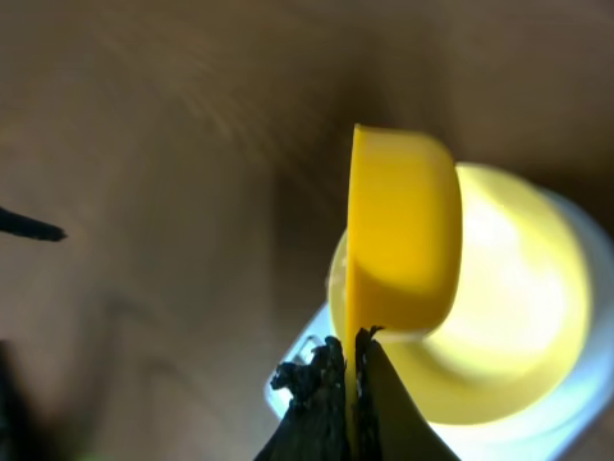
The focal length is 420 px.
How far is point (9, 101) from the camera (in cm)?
69.4
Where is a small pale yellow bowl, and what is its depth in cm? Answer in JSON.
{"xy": [498, 356], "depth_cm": 20.5}
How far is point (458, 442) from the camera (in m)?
0.22
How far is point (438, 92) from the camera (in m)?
0.32
